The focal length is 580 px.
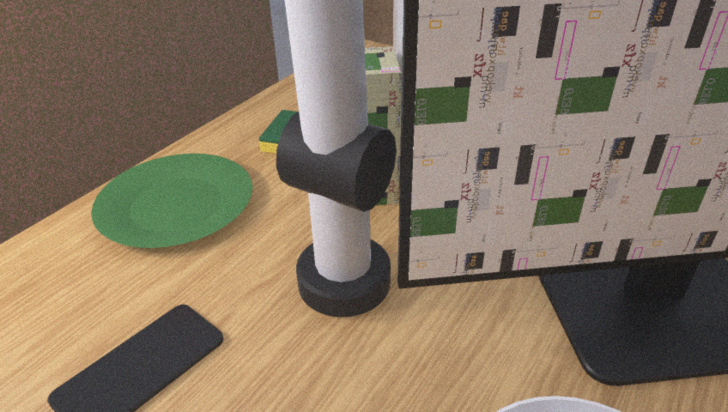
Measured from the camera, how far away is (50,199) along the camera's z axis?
1.040 meters

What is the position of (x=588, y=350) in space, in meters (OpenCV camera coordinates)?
(0.220, 0.142, 0.572)

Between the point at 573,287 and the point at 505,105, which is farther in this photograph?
the point at 573,287

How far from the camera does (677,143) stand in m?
0.484

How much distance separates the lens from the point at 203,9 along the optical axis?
1.187 metres

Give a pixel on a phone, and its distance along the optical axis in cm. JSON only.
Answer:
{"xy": [140, 365], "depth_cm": 57.1}

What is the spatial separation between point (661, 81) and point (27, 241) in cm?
72.6

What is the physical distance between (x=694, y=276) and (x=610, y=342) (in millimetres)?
151

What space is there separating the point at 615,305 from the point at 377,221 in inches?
11.60

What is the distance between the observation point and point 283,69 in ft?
9.263

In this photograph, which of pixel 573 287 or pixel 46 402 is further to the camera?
pixel 573 287

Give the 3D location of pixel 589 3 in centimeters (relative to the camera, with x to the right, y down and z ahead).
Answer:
(15.5, -13.9, 40.1)

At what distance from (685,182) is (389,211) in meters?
0.358

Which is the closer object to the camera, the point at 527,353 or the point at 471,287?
the point at 527,353

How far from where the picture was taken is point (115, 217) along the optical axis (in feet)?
2.468

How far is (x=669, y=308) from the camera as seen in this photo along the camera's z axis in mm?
613

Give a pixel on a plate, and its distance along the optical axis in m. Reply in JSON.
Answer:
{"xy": [172, 200], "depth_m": 0.790}

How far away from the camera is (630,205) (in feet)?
1.706

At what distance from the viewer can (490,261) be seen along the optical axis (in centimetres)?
54.3
